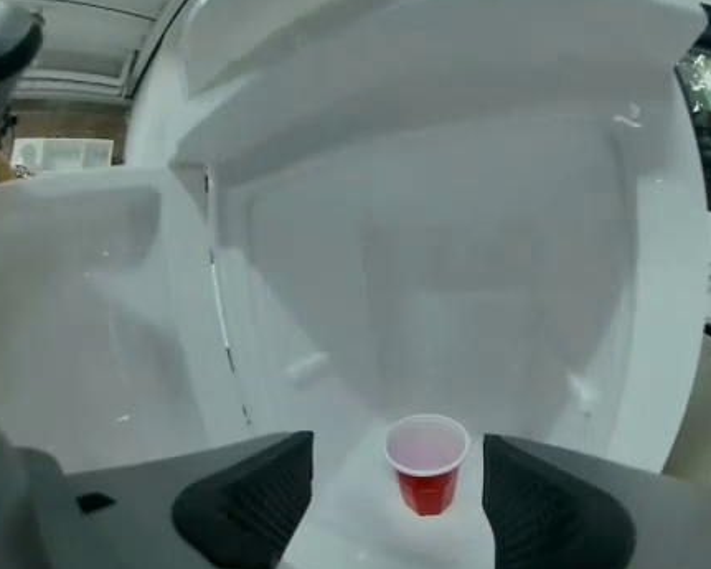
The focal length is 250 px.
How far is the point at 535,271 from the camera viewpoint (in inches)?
11.38

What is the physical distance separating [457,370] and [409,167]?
1.077ft

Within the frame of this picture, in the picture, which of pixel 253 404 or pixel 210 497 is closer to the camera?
pixel 210 497

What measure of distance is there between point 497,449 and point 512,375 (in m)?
0.334

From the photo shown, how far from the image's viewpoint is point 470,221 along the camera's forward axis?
32.7 cm

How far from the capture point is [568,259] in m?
0.261

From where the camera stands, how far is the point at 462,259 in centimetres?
34.2

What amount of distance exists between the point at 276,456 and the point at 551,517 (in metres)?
0.081

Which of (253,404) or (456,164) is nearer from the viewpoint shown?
(456,164)

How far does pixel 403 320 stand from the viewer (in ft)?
1.330

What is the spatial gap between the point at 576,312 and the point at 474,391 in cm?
20.3

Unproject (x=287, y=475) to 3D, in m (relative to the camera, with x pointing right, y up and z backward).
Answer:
(-0.025, -0.063, -0.070)

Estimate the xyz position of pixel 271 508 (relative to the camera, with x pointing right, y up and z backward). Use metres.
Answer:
(-0.030, -0.068, -0.060)

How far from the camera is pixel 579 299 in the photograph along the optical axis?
10.03 inches

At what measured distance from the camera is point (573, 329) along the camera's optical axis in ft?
0.859

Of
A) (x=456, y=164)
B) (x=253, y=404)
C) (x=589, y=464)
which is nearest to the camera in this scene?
(x=589, y=464)

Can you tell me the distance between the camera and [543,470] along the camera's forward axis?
4.2cm

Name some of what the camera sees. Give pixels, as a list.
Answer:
- white ledge [391, 564]
- red cup [428, 465]
